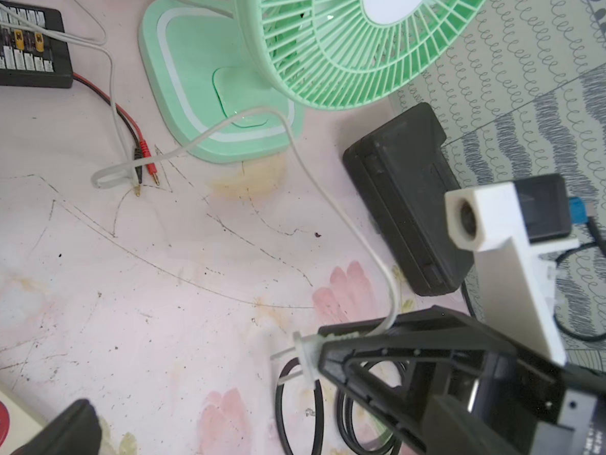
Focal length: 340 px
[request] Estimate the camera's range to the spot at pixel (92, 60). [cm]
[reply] 32.4 centimetres
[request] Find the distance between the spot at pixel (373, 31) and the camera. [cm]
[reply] 26.3 centimetres
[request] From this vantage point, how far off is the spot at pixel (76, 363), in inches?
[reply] 10.2 inches
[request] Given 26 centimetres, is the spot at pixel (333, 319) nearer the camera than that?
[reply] No
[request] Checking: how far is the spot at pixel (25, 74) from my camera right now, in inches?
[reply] 10.6 inches
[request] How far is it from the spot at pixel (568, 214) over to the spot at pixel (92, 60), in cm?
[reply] 40.0 centimetres
